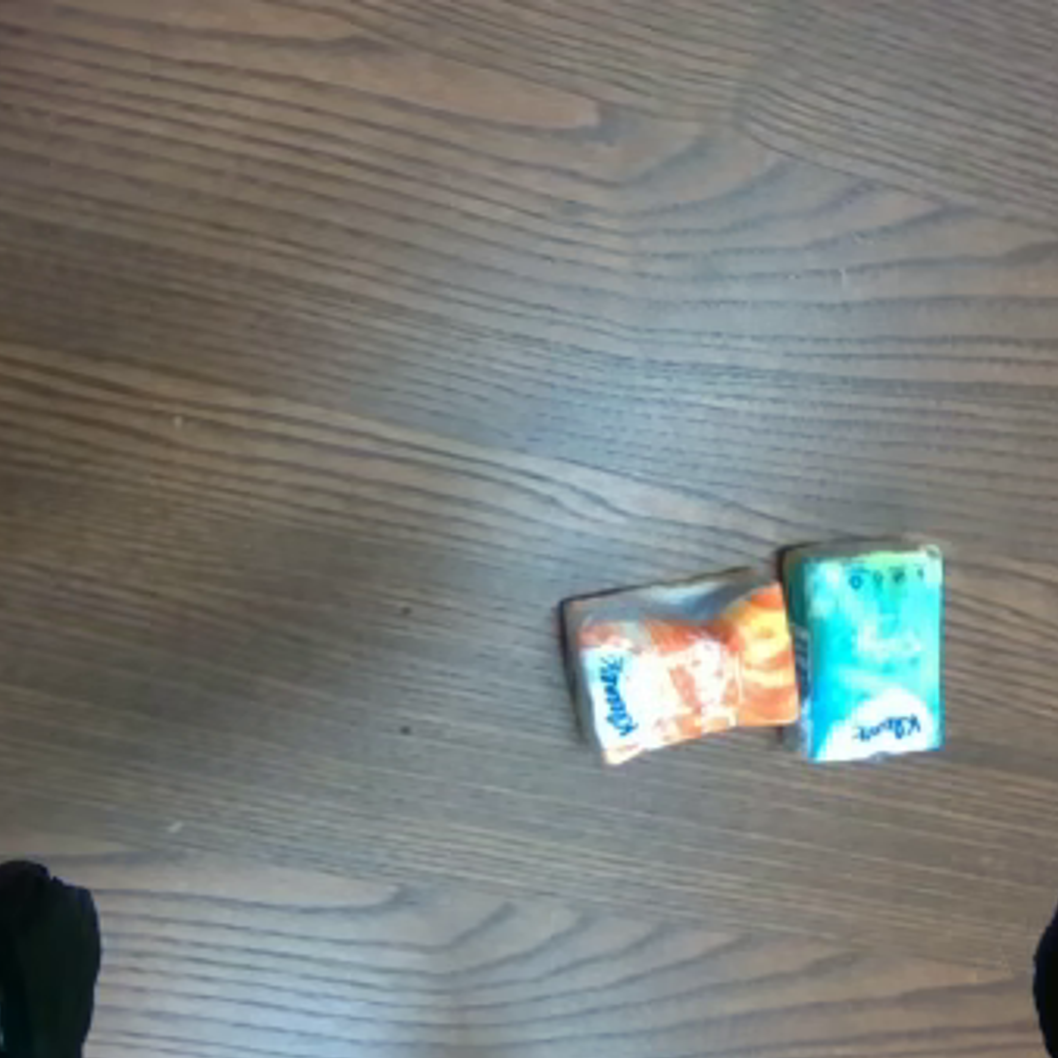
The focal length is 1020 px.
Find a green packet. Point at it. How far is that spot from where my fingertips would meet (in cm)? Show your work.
Where the fingertips would meet: at (546, 927), depth ≈ 9.5 cm
Green packet: at (859, 580), depth ≈ 34.9 cm
Ahead = object depth - fingertip depth = 34.9 - 9.5 = 25.4 cm
Right of the fingertips ≈ 10.5 cm
Down from the fingertips ≈ -2.9 cm
Distance = sqrt(ahead^2 + right^2 + down^2) = sqrt(25.4^2 + 10.5^2 + (-2.9)^2) = 27.6 cm
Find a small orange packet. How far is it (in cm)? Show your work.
Pixel: (680, 646)
Opposite edges: (575, 685), (791, 646)
Span in the image = sqrt((791 - 575)^2 + (685 - 646)^2) = 219 px
True span ≈ 7.5 cm
Distance = focal length * true span / span in the image = 1020 * 7.5 / 219 = 34.9 cm
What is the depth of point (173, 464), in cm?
34.0
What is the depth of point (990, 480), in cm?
38.3
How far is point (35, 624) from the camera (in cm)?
34.0
